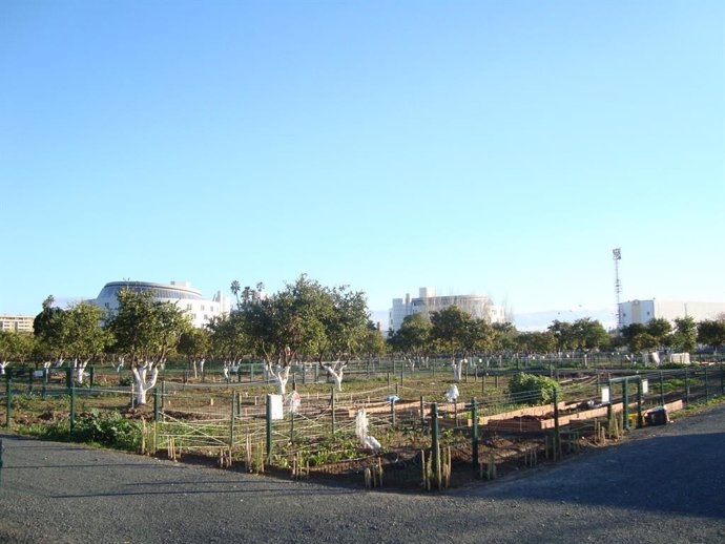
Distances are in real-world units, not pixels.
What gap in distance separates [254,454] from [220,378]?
36353 mm

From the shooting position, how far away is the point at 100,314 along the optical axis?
36.2m

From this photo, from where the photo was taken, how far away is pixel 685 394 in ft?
86.2

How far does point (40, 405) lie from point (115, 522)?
18346 mm

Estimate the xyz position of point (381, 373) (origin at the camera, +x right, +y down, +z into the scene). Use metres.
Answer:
(1.49, 7.75, 51.41)

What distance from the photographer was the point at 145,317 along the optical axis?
27.2 m

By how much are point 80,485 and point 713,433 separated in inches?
560

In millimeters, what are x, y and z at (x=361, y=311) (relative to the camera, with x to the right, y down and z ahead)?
(-28, 2116, 36125)

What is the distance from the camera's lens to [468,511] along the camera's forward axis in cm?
906

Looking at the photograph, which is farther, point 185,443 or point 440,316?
point 440,316

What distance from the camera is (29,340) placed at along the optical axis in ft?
171

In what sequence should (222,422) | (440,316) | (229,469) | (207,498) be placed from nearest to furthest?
(207,498)
(229,469)
(222,422)
(440,316)

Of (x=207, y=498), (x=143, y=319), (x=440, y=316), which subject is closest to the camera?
(x=207, y=498)

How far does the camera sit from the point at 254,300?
106 feet

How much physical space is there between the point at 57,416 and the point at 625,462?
16.6 metres

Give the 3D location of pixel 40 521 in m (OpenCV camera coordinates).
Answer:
(-4.12, 3.20, 8.62)

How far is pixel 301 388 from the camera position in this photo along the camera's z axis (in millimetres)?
35562

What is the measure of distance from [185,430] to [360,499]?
769 cm

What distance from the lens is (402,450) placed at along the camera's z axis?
13547mm

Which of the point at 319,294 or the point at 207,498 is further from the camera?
the point at 319,294

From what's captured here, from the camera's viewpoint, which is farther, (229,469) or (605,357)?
(605,357)

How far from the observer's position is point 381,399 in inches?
1014

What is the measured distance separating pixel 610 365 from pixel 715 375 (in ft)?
58.0
